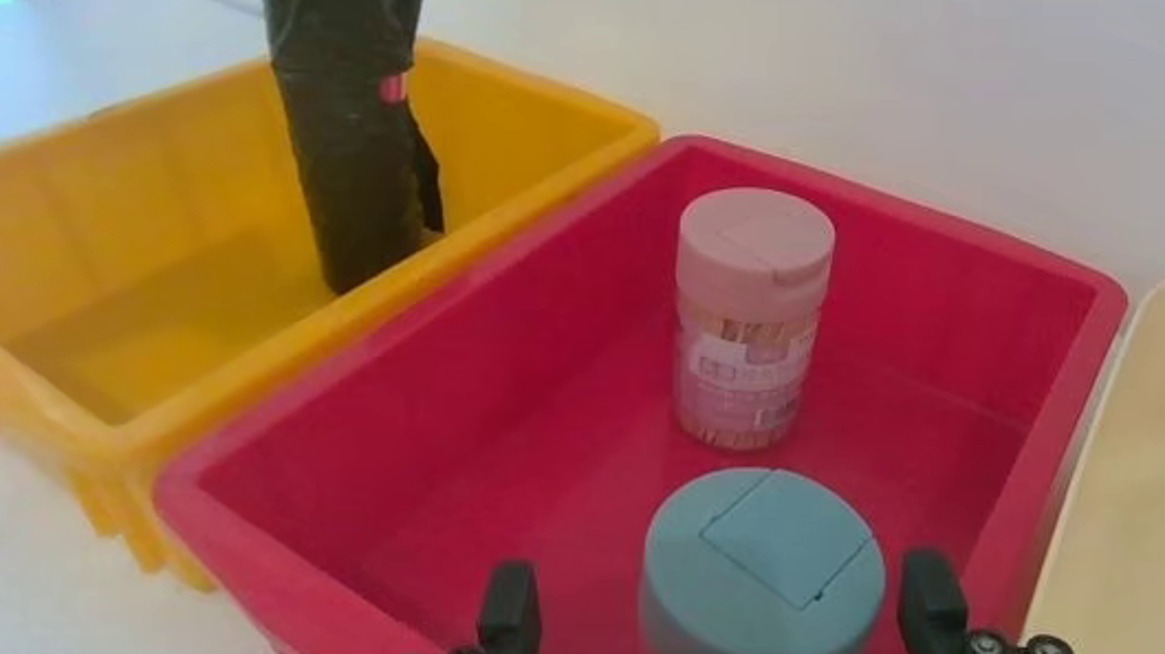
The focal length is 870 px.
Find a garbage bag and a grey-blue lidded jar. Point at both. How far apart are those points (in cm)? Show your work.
Garbage bag: pixel (340, 62), depth ~ 29.5 cm
Grey-blue lidded jar: pixel (763, 578), depth ~ 17.1 cm
Offset across the image ~ 20.1 cm
Depth offset = 29.5 - 17.1 = 12.4 cm
Straight-line distance = sqrt(offset across the image**2 + depth offset**2) = sqrt(20.1**2 + 12.4**2) = 23.6 cm
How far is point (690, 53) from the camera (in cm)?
43.8
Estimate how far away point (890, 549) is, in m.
0.283
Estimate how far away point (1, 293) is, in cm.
31.7
